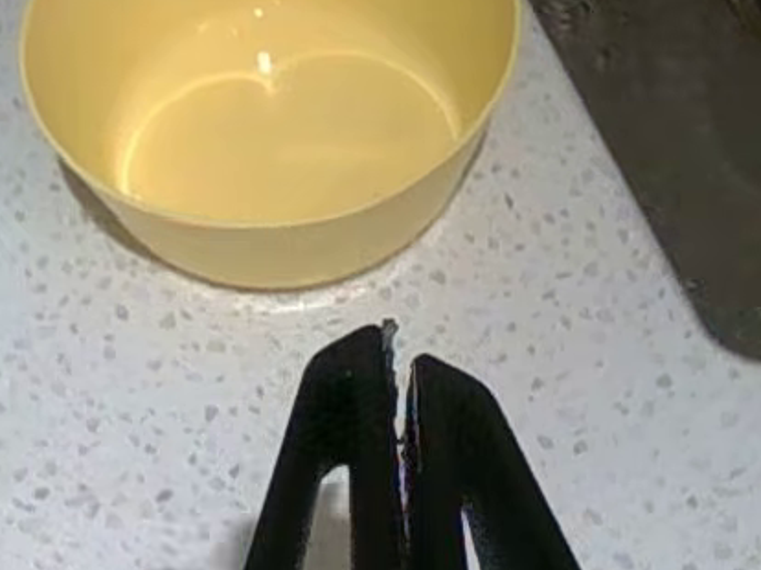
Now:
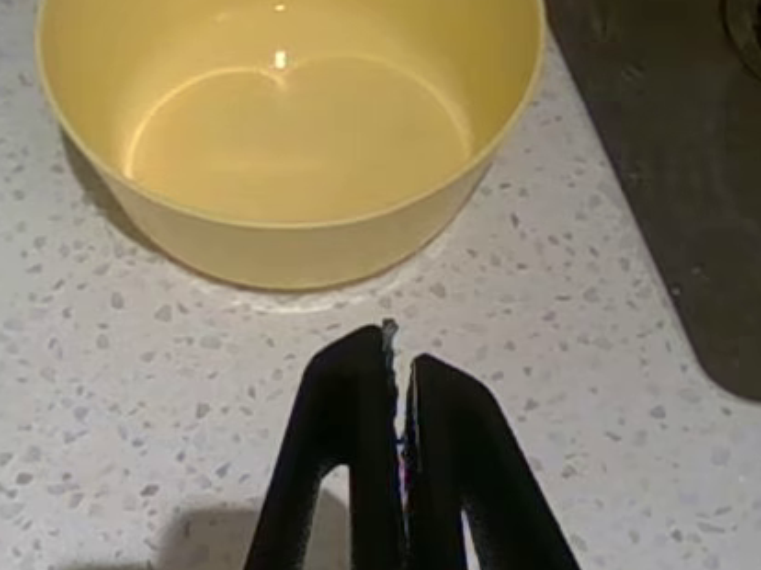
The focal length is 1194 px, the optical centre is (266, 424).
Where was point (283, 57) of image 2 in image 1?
[268, 60]
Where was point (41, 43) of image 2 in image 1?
[25, 65]
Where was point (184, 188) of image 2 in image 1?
[179, 197]
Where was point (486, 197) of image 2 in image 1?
[479, 180]
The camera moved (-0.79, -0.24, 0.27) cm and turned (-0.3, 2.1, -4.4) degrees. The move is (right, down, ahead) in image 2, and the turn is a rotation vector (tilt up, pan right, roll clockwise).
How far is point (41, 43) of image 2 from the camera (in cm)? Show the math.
In image 1: (25, 65)
Lens distortion: small
Without the rotation = (25, 65) rotated by (0.3, -2.1, 4.4) degrees = (8, 36)
Disparity in x = 8 - 41 = -33 px
Pixels from centre = 8 - 266 = -258 px
Depth = (focal length · move right - pixels from centre · move ahead) / disparity = (1194 · (-0.79) - (-258) · 0.27) / (-33) = (-943.26 - (-69.66)) / (-33) = -873.6 / (-33) = 26.5 cm
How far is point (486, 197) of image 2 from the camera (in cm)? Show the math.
In image 1: (479, 180)
Lens distortion: small
Without the rotation = (479, 180) rotated by (0.3, -2.1, 4.4) degrees = (453, 190)
Disparity in x = 453 - 486 = -33 px
Pixels from centre = 453 - 266 = 187 px
Depth = (focal length · move right - pixels from centre · move ahead) / disparity = (1194 · (-0.79) - 187 · 0.27) / (-33) = (-943.26 - 50.49) / (-33) = -993.75 / (-33) = 30.1 cm
